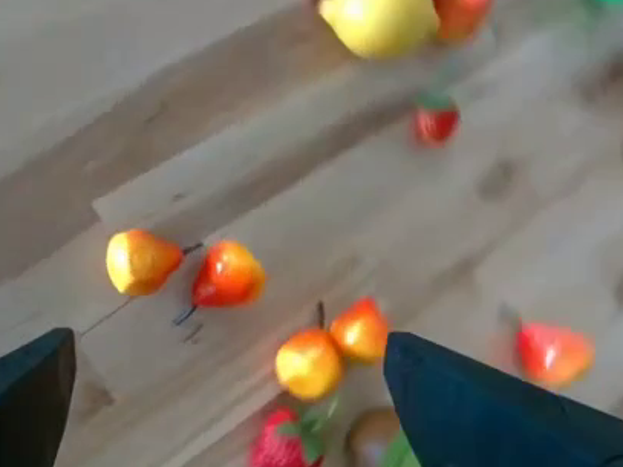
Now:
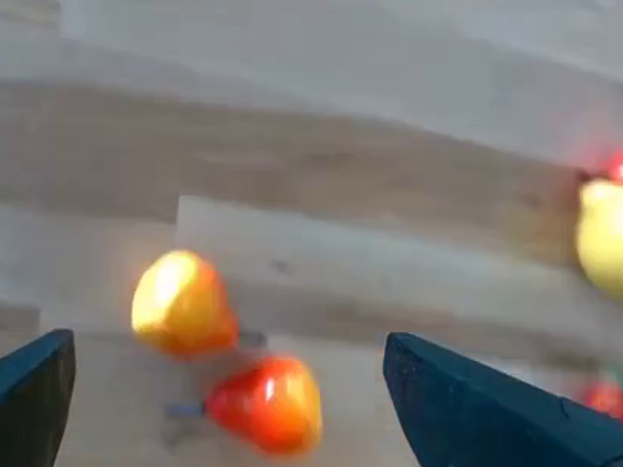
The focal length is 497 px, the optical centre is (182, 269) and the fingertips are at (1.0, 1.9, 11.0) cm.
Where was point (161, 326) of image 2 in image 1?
[135, 281]
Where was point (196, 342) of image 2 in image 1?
[163, 274]
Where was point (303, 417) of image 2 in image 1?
[247, 269]
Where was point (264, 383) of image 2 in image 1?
[214, 268]
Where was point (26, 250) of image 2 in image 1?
[32, 299]
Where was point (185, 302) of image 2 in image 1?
[136, 260]
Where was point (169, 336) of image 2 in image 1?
[144, 282]
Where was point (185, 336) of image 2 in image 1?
[154, 275]
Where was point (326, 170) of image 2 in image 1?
[162, 121]
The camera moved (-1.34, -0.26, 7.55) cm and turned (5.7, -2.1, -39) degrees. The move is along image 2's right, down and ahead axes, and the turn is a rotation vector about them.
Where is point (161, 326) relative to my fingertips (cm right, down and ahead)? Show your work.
In image 1: (135, 281)
Lens distortion: small
With the camera's turn undone = (135, 281) rotated by (-5.7, 2.1, 39) degrees = (139, 300)
Shift in y = 300 - 326 = -26 px
Pixels from centre = 300 - 269 = 31 px
Depth = (focal length * move down - pixels from centre * move ahead) / shift = (497 * (-0.26) - 31 * 7.55) / (-26) = (-129.22 - 234.05) / (-26) = -363.27 / (-26) = 14.0 cm
Right of the camera = (x - centre x) * depth / focal length = (161 - 182) * 14.0 / 497 = -0.6 cm
Down from the camera = (y - centre y) * depth / focal length = (326 - 269) * 14.0 / 497 = 1.6 cm
From the fingertips = (right, down, depth) - fingertips = (-0.6, 1.6, 14.0) - (1.0, 1.9, 11.0) = (-1.6, -0.3, 3.0) cm
Between the fingers? no
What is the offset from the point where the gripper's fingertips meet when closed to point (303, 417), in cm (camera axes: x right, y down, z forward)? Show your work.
In image 1: (247, 269)
Lens distortion: small
With the camera's turn undone = (247, 269) rotated by (-5.7, 2.1, 39) degrees = (234, 363)
Shift in x = 234 - 303 = -69 px
Pixels from centre = 234 - 182 = 52 px
Depth = (focal length * move right - pixels from centre * move ahead) / shift = (497 * (-1.34) - 52 * 7.55) / (-69) = (-665.98 - 392.6) / (-69) = -1058.58 / (-69) = 15.3 cm
Right of the camera = (x - centre x) * depth / focal length = (303 - 182) * 15.3 / 497 = 3.7 cm
Down from the camera = (y - centre y) * depth / focal length = (417 - 269) * 15.3 / 497 = 4.6 cm
From the fingertips = (right, down, depth) - fingertips = (3.7, 4.6, 15.3) - (1.0, 1.9, 11.0) = (2.7, 2.7, 4.3) cm
Between the fingers? no
